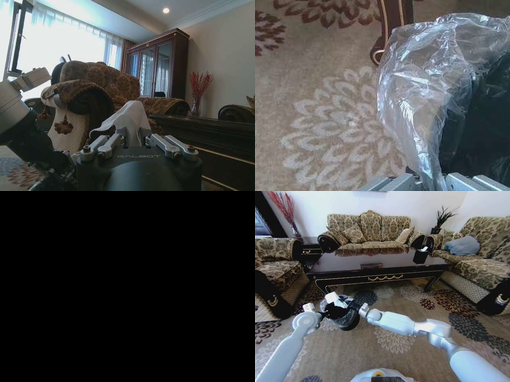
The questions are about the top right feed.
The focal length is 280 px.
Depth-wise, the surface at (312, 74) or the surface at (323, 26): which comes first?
the surface at (312, 74)

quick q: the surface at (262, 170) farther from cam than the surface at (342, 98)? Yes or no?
no

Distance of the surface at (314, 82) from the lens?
0.734 m

